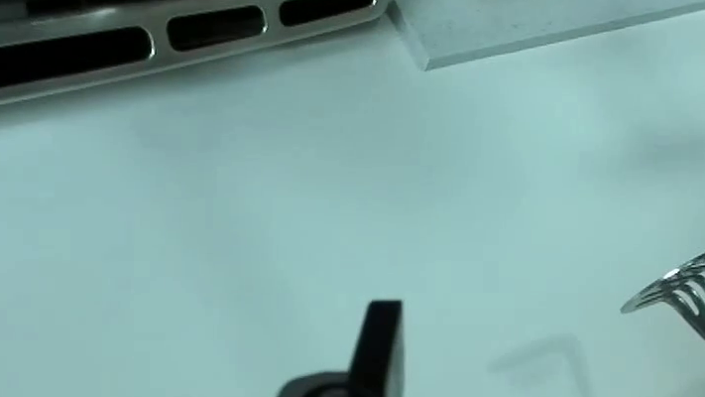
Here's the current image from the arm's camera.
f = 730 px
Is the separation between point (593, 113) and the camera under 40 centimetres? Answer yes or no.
No.
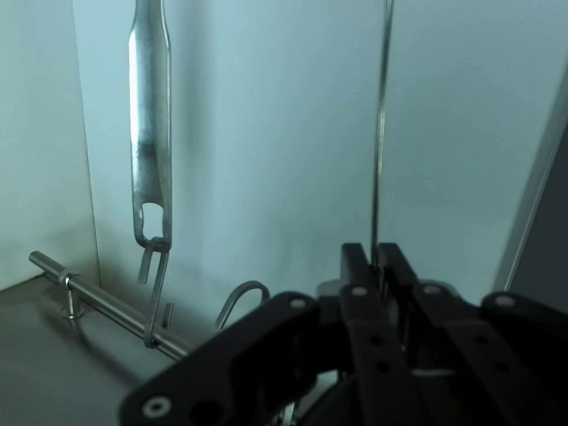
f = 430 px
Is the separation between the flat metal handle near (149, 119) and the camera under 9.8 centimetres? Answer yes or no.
No.
